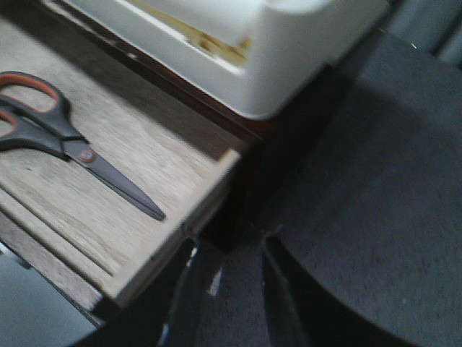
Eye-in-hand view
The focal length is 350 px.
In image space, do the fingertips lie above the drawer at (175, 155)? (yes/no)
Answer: no
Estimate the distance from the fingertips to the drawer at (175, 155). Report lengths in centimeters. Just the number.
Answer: 18.3
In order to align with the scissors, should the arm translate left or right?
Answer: left
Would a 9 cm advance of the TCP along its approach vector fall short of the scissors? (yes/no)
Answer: yes
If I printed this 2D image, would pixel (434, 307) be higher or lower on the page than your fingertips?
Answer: lower
